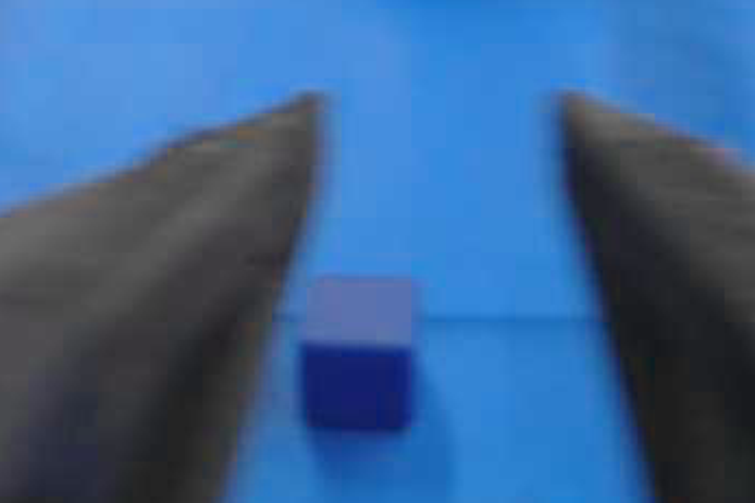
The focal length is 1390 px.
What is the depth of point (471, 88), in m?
0.680
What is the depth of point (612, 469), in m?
0.488
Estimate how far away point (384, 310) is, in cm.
49.3
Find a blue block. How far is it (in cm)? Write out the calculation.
Position in the image: (362, 319)
Edges: (357, 277), (357, 430)
Size in pixels = 430 − 277 = 153 px
True size ≈ 5.4 cm
Distance = focal length × true size / size in pixels = 1390 × 5.4 / 153 = 49.1 cm
